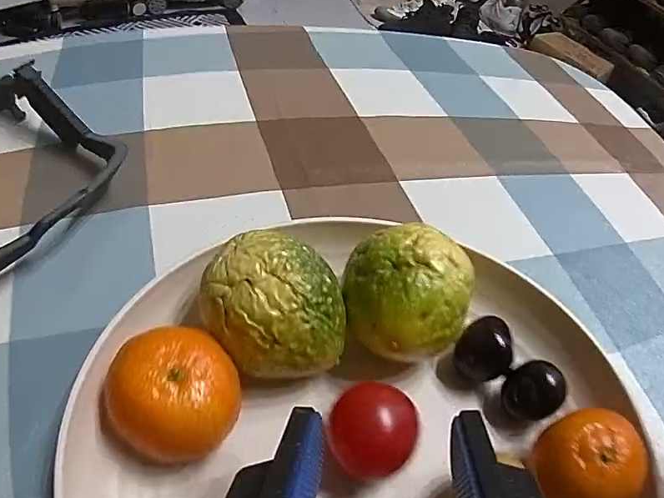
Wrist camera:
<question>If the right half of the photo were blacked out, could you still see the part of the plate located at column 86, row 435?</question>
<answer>Yes</answer>
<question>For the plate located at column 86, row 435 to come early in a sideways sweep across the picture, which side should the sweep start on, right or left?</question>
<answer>Left</answer>
